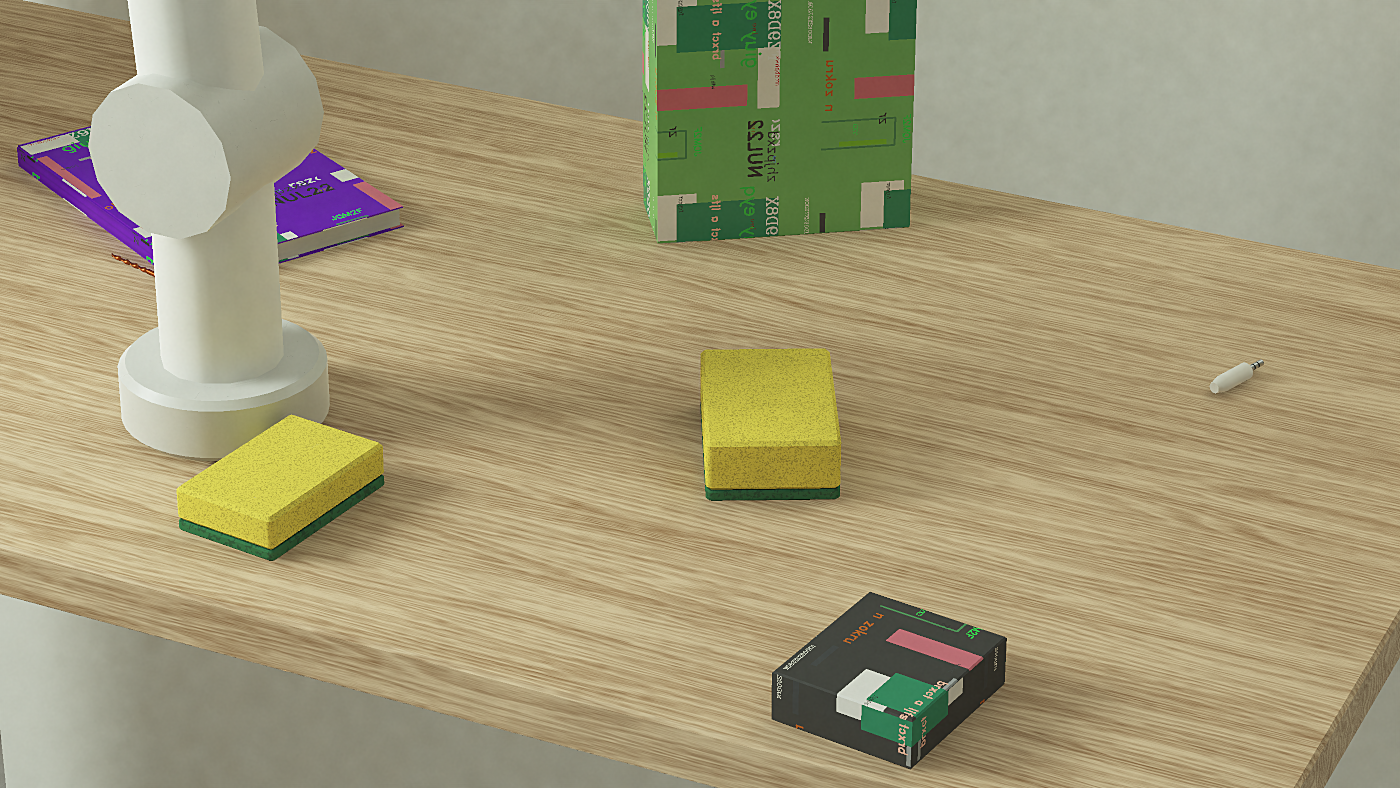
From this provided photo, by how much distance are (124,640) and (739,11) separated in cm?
108.1

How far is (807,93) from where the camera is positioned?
2.077m

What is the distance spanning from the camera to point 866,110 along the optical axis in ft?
6.851

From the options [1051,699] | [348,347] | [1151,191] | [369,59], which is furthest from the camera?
[369,59]

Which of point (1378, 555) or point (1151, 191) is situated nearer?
point (1378, 555)

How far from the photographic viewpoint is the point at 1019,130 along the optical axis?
93.40 inches

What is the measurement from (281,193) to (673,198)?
0.232 metres

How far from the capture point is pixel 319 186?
214.4cm

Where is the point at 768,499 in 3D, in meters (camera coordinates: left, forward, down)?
(-0.034, 1.844, 0.053)

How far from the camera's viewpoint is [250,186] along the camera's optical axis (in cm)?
182.2

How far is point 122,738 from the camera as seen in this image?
2.973 meters

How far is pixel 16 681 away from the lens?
2999 mm

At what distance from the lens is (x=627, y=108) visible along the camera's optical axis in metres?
2.497

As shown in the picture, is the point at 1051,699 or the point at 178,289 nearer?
the point at 1051,699

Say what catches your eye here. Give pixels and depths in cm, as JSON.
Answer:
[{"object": "box", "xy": [889, 679], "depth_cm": 164.8}, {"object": "plug", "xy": [1234, 376], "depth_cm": 194.8}]

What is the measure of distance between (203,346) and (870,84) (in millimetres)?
435

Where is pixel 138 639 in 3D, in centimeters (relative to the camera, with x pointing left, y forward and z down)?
(44.6, 291.7, 19.5)

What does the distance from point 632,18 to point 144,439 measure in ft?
2.245
